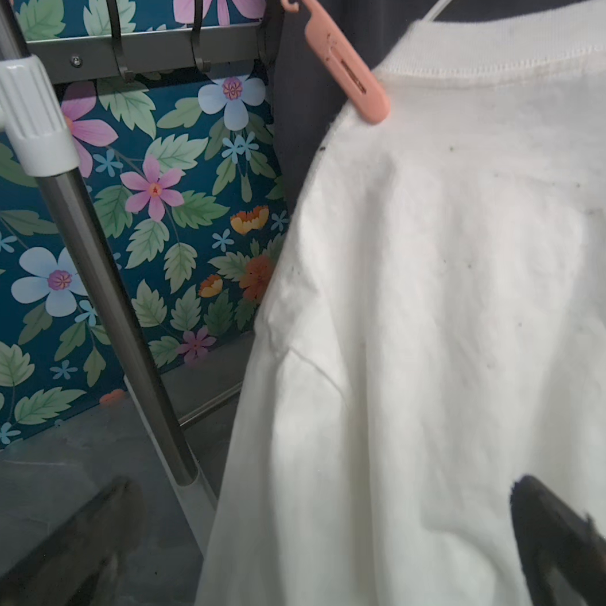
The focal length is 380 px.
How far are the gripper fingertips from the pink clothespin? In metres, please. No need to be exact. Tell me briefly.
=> The gap from the gripper tips to the pink clothespin is around 0.18 m.
